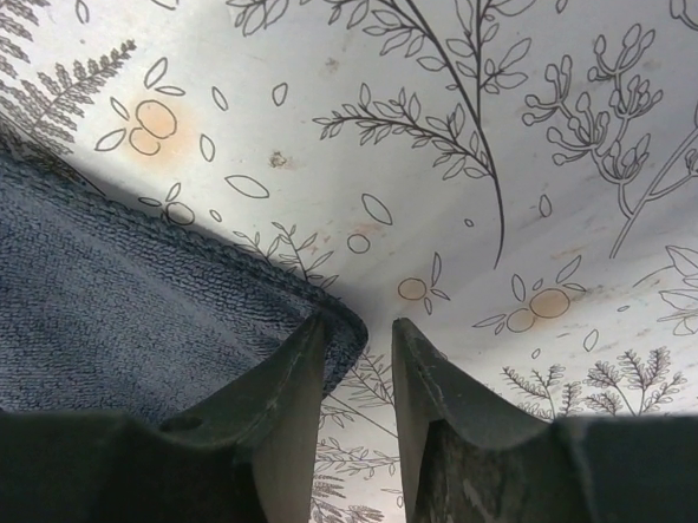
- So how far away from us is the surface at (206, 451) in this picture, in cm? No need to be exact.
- The z-distance from the camera to the surface at (206, 451) is 4 centimetres.
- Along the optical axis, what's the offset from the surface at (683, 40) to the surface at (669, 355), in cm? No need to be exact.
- The front-to-back separation from the surface at (683, 40) back to the surface at (669, 355) is 6 centimetres.
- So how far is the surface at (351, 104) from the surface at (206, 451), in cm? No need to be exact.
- In the real scene, the surface at (351, 104) and the surface at (206, 451) are separated by 8 centimetres, point to point.
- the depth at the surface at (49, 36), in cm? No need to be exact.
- In camera coordinates, the surface at (49, 36) has a depth of 10 centimetres.
